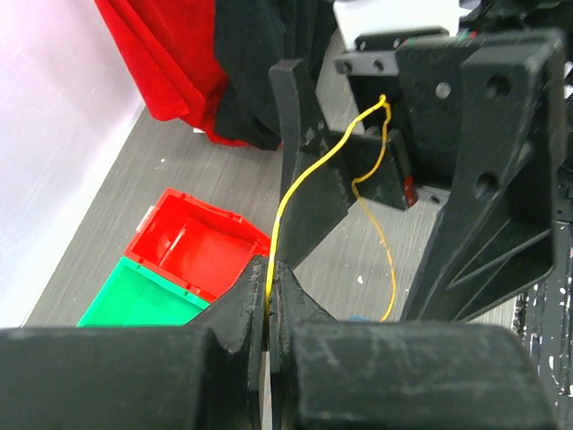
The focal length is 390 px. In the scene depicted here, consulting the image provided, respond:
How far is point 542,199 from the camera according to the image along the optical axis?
0.488ft

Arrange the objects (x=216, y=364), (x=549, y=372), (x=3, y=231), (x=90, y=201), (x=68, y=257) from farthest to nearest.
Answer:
(x=90, y=201) > (x=68, y=257) > (x=3, y=231) > (x=549, y=372) > (x=216, y=364)

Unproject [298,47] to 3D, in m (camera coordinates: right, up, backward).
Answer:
(0.015, 0.207, -0.478)

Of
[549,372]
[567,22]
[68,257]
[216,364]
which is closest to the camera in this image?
[216,364]

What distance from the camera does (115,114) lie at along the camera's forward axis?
757 mm

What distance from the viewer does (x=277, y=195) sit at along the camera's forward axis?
631 mm

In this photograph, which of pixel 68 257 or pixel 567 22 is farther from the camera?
pixel 68 257

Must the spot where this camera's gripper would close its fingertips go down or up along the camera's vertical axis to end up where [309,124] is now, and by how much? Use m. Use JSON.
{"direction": "up", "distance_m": 0.068}

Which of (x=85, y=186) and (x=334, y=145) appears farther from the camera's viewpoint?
(x=85, y=186)

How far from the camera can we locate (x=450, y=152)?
0.175 m

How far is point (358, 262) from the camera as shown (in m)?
0.555

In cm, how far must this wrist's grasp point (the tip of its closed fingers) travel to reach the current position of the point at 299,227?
8.0

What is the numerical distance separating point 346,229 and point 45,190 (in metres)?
0.510

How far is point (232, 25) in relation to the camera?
380 millimetres

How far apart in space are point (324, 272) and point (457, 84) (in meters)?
0.430

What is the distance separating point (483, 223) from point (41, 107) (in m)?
0.687

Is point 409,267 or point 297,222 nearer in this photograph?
point 297,222

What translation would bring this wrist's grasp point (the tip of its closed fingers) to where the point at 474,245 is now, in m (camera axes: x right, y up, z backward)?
(0.082, 0.007, -0.005)

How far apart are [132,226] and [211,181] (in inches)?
6.27

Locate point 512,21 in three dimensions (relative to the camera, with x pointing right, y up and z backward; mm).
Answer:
(111, 95, -193)

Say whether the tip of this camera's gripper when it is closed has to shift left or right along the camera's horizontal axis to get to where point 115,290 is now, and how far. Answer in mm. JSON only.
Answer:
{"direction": "left", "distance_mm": 240}

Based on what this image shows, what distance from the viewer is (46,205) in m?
0.650

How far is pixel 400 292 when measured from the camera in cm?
52.6

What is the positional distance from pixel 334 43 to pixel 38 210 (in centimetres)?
61.7

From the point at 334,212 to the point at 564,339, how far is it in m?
0.399

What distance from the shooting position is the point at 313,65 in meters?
0.660

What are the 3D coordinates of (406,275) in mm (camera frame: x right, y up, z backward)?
(163, -82, -533)
